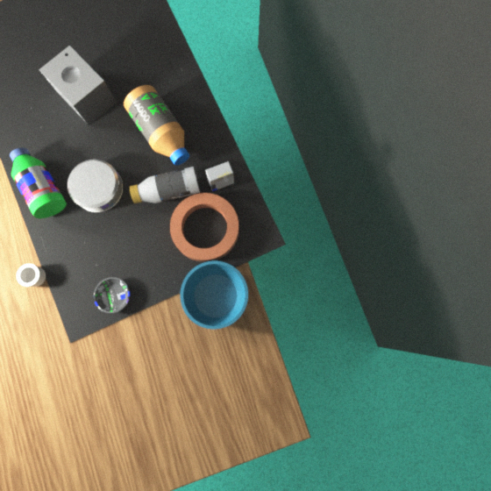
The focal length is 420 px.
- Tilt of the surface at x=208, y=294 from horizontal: 0 deg
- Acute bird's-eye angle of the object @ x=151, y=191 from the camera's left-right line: 14 deg
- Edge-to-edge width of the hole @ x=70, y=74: 31mm
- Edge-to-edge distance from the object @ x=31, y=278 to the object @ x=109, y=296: 90mm
